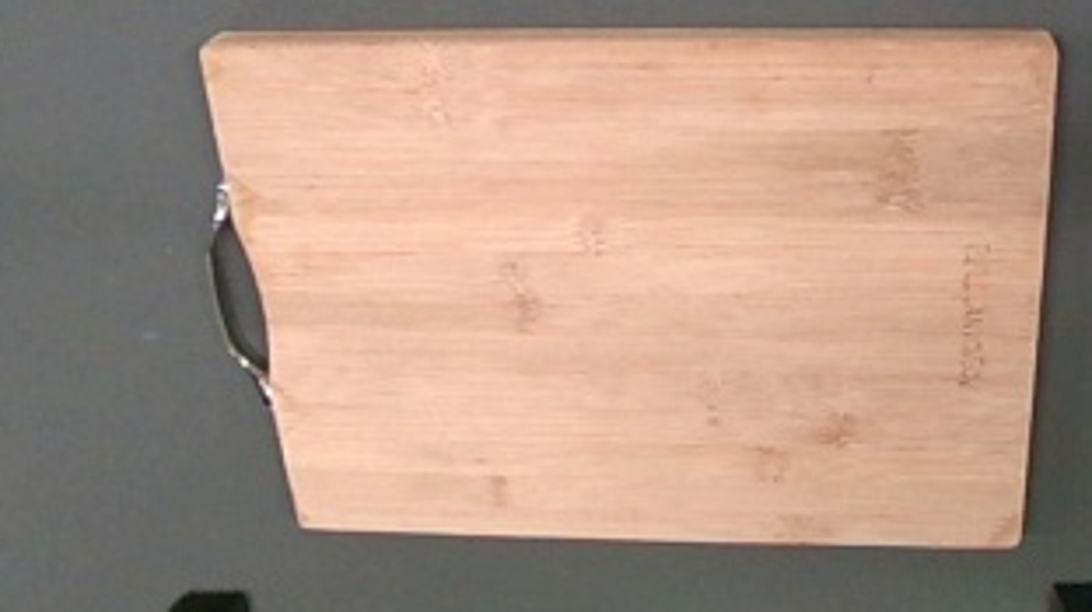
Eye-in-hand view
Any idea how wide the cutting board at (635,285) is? Around 32.7cm across.
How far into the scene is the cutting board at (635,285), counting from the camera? Its depth is about 55.8cm.
